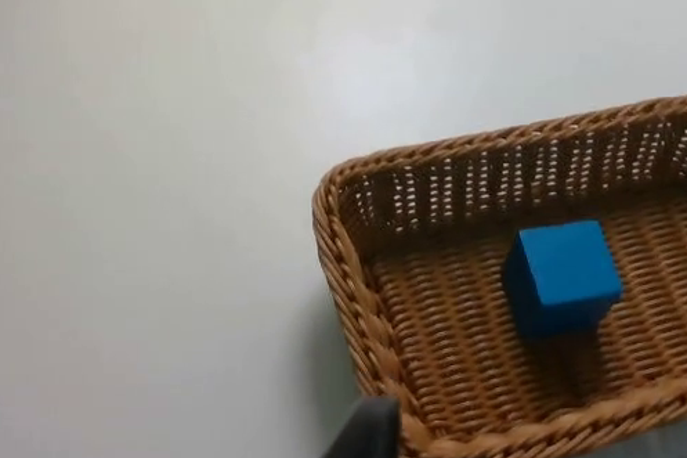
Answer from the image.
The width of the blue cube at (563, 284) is 7.0 cm.
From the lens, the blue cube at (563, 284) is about 47.1 cm away.
